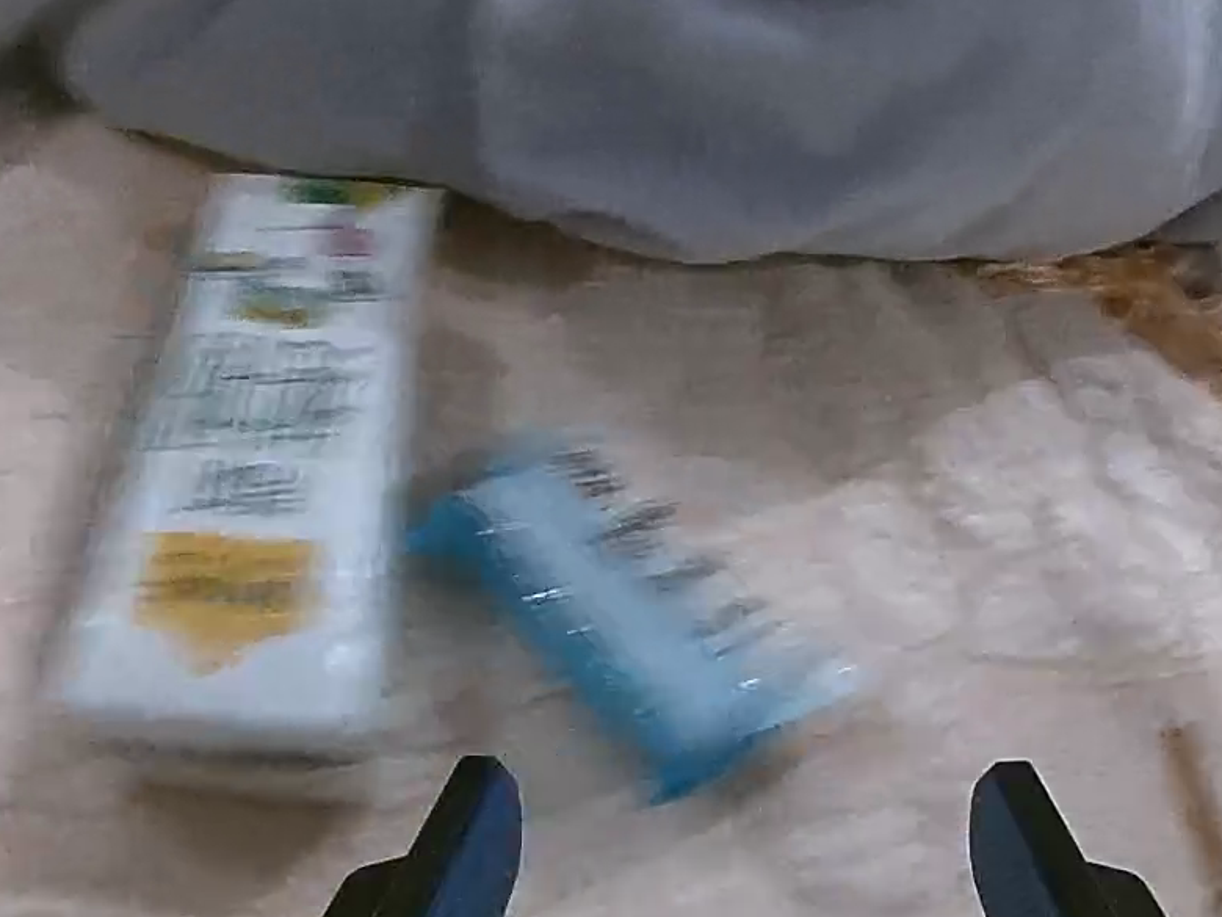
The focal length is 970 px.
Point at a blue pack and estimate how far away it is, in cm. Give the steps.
Location: (682, 662)
Edges: (488, 465), (761, 745)
Apparent size = sqrt((761 - 488)^2 + (745 - 465)^2) = 391 px
Physical size ≈ 7.0 cm
Depth = focal length * physical size / apparent size = 970 * 7.0 / 391 = 17.4 cm
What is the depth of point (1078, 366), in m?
0.25
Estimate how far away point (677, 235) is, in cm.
19.1
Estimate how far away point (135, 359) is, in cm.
17.9
